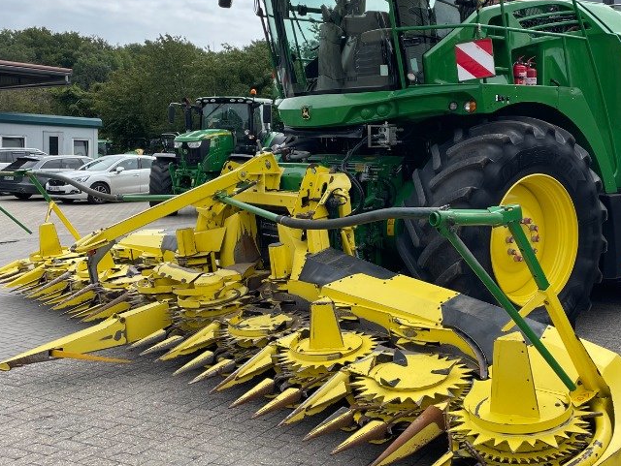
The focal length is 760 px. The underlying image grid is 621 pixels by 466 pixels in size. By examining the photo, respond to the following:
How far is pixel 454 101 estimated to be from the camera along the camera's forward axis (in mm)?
4954

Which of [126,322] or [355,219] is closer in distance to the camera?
[355,219]

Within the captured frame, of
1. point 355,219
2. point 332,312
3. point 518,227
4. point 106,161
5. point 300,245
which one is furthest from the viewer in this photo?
point 106,161

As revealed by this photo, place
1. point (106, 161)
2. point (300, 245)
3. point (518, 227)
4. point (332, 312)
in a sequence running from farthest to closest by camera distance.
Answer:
point (106, 161), point (300, 245), point (332, 312), point (518, 227)

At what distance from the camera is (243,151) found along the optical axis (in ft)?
50.9

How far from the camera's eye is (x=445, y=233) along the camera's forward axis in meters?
2.58

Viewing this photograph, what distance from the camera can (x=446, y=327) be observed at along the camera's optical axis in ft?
11.7

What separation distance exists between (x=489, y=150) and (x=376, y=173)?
866 mm

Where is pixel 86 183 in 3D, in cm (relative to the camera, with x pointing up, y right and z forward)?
(128, -564, 1987)

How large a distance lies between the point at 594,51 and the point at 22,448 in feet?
16.4

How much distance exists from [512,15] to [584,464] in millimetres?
4181

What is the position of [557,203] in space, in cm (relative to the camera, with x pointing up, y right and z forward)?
(21, 176, 524)

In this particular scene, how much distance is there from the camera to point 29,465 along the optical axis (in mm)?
3536

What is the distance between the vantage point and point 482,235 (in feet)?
15.3

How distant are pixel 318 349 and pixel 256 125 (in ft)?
41.8

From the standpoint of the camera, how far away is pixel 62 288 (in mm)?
6342

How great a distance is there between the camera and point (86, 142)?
32.2m

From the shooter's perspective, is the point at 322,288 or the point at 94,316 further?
the point at 94,316

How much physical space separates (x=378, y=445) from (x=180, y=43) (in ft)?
116

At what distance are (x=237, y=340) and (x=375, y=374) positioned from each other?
1.03 meters

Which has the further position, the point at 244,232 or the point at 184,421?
the point at 244,232

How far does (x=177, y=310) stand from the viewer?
15.3 ft

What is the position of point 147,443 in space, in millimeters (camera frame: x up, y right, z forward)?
(-994, -766, 3724)
